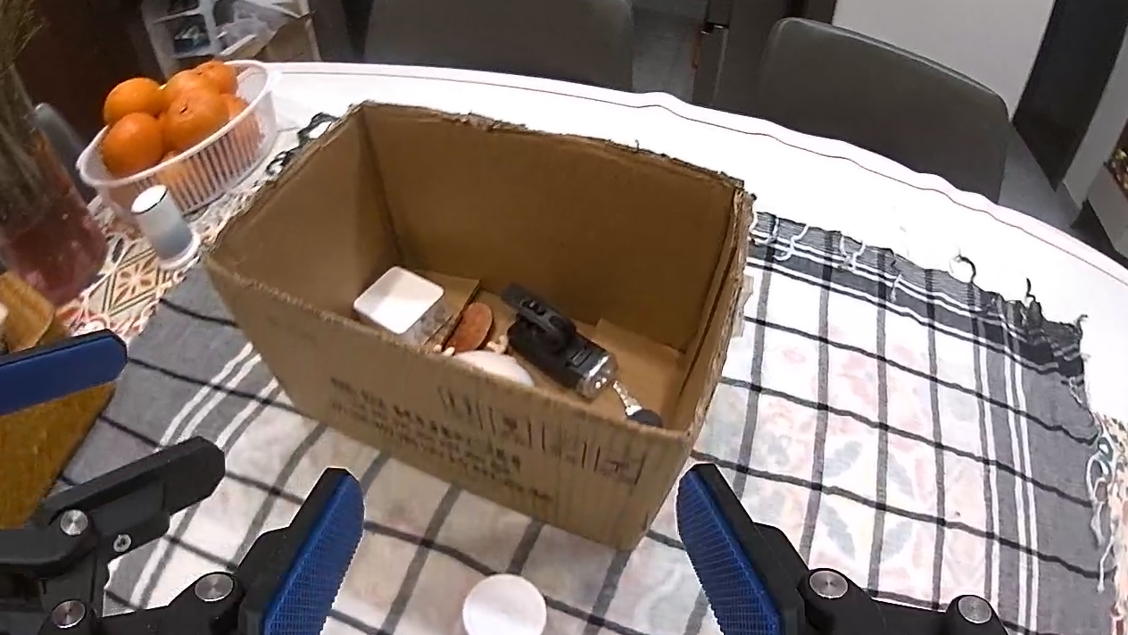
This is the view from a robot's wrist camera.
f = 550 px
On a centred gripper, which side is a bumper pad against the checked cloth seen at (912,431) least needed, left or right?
left
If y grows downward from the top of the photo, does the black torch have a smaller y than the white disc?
yes
